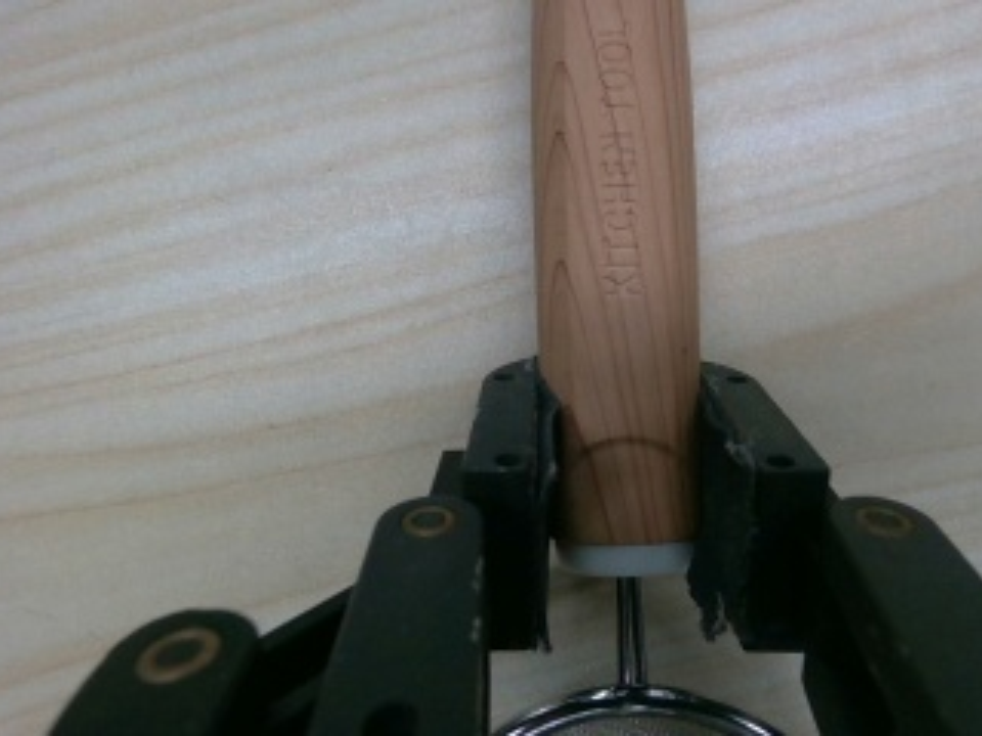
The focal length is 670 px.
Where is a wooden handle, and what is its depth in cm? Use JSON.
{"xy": [612, 105], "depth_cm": 8.5}
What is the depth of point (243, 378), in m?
0.121
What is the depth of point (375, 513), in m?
0.122
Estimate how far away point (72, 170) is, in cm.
12.0
